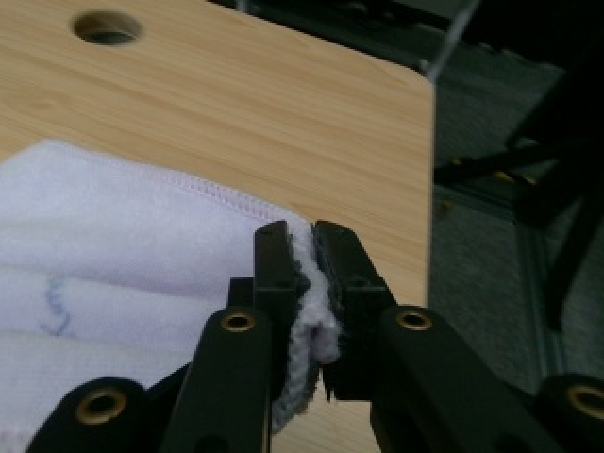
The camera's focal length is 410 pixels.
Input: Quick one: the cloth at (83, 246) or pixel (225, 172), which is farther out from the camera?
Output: pixel (225, 172)
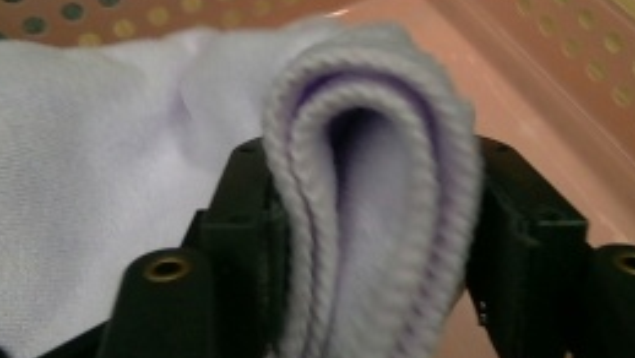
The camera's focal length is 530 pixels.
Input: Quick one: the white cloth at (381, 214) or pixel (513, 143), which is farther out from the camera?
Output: pixel (513, 143)
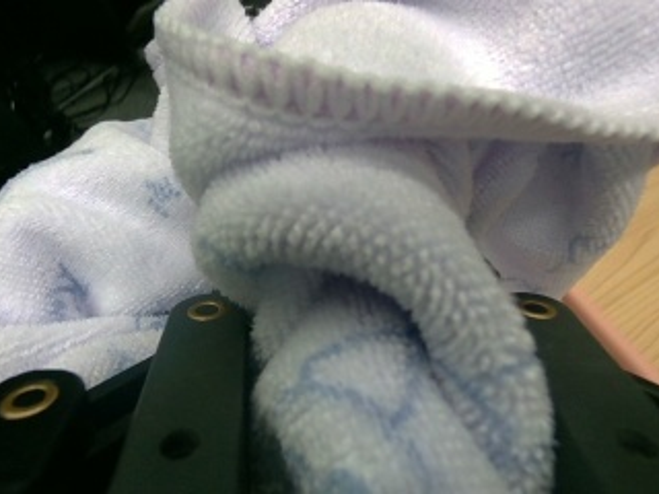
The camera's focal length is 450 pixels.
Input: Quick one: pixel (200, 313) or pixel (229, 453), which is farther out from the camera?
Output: pixel (200, 313)
